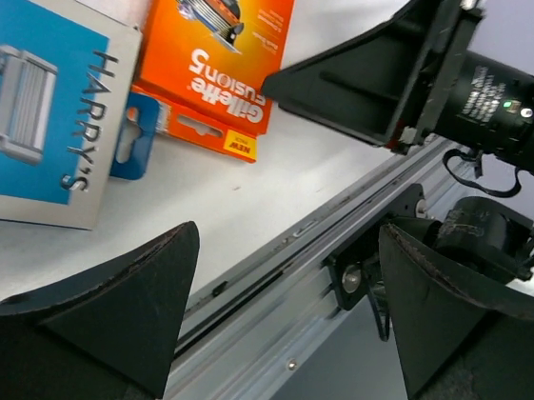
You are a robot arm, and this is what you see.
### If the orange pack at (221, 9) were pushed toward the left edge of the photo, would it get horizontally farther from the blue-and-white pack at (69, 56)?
no

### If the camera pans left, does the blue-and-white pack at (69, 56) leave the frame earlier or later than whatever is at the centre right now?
later

